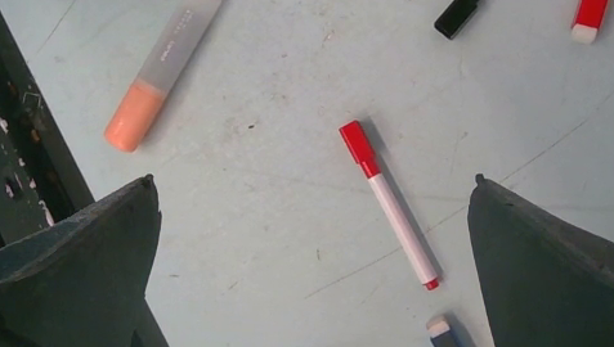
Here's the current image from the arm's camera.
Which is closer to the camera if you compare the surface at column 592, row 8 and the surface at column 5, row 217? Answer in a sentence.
It looks like the surface at column 592, row 8 is nearer.
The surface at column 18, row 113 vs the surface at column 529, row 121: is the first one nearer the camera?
no
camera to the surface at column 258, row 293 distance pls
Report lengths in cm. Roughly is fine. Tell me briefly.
Looks like 35 cm.
